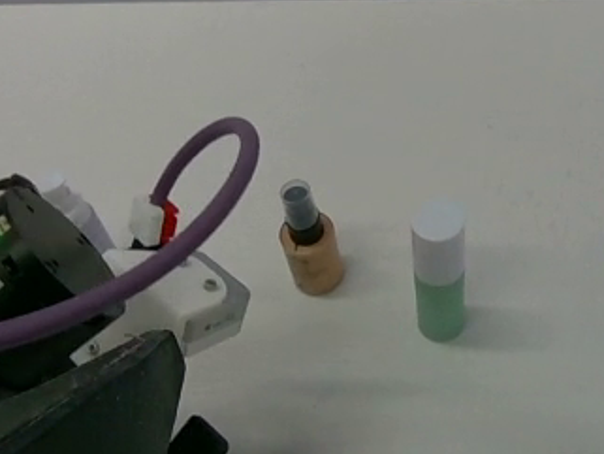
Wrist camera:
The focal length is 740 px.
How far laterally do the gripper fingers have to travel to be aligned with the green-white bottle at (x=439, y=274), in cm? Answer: Right 2 centimetres.
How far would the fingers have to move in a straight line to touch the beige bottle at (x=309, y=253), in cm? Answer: ~33 centimetres.
